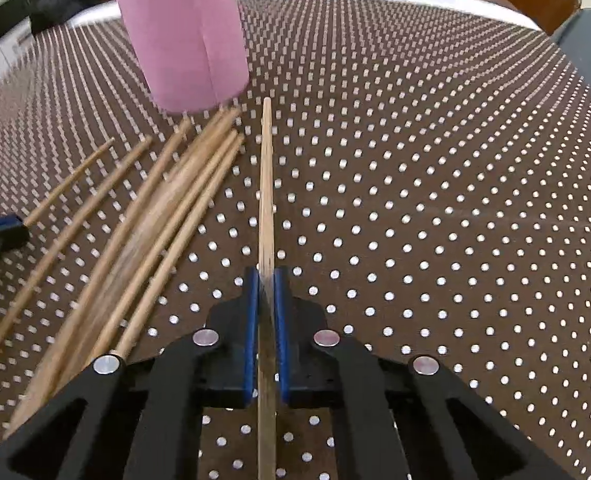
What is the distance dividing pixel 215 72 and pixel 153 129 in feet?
0.194

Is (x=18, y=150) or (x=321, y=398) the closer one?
(x=321, y=398)

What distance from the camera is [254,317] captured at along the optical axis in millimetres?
92

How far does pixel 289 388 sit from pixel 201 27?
0.625 feet

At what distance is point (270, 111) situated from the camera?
196 mm

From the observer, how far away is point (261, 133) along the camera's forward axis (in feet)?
0.627

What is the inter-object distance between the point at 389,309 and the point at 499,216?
0.284 feet

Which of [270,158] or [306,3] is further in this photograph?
[306,3]

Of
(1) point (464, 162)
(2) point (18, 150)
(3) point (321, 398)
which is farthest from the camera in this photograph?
(2) point (18, 150)

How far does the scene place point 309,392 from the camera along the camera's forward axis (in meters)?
0.070

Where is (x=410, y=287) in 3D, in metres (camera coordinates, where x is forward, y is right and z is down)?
(0.140, 0.053, 0.023)

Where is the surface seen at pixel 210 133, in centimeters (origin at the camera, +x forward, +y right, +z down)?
(18.7, -5.3, -6.6)

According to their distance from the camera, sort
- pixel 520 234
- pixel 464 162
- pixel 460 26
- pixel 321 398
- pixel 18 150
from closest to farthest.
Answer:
pixel 321 398, pixel 520 234, pixel 464 162, pixel 18 150, pixel 460 26

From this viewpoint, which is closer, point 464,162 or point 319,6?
point 464,162

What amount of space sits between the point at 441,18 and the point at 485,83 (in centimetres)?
14.2

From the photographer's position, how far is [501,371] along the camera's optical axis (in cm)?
11.6

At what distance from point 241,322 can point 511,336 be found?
4.98 inches

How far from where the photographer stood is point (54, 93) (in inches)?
9.56

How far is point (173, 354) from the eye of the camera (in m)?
0.072

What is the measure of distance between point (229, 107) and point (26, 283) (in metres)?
0.181

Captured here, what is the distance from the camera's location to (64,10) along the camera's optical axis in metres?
0.421

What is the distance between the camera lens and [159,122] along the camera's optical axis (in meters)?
0.203

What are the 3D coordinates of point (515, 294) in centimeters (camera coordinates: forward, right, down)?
(13.3, 11.2, 3.1)
